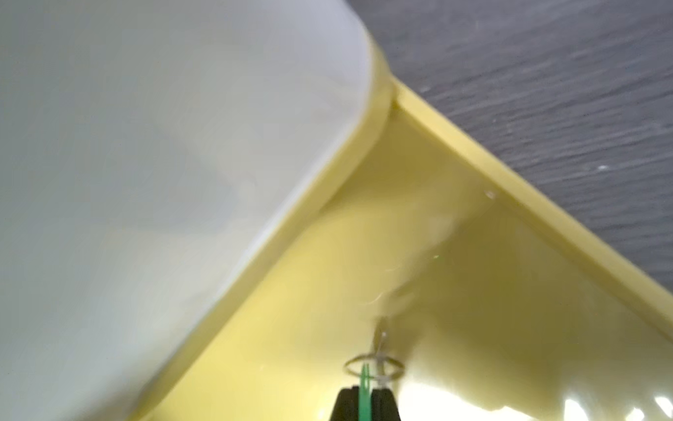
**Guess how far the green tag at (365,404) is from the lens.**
8.5 cm

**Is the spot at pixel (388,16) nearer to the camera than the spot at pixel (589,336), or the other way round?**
the spot at pixel (589,336)

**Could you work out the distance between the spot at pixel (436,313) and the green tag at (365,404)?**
4.5 cm

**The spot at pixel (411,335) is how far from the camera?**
12.2 cm

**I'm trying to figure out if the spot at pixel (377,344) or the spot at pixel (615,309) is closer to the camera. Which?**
the spot at pixel (615,309)

